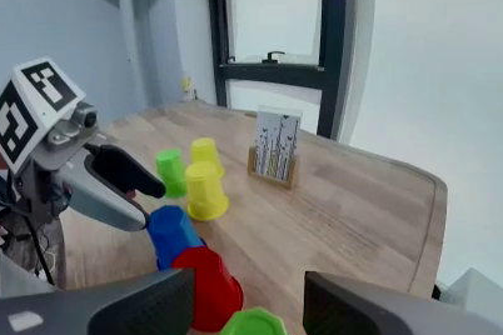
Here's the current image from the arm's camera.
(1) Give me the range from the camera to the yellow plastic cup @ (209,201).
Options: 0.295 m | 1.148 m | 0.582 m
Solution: 0.295 m
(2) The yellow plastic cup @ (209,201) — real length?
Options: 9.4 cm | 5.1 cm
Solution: 9.4 cm
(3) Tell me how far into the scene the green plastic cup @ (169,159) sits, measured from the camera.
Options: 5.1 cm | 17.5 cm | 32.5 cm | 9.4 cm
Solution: 32.5 cm
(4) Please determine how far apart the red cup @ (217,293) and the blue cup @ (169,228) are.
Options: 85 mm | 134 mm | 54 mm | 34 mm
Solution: 85 mm
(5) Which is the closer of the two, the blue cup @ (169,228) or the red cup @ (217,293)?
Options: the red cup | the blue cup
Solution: the red cup
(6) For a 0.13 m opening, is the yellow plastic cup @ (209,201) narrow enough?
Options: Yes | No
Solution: Yes
